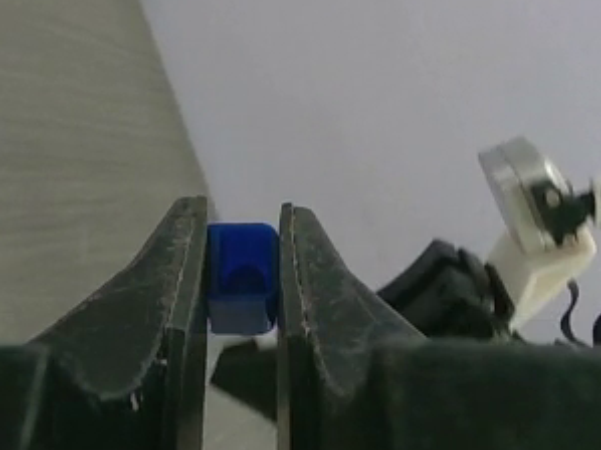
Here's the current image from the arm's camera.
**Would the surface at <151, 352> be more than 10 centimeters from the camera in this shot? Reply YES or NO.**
NO

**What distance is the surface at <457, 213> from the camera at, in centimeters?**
~72 centimeters

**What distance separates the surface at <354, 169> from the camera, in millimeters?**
~746 millimeters

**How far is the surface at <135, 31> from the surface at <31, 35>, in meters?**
~0.19 meters

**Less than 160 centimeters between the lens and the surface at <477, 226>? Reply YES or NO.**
YES

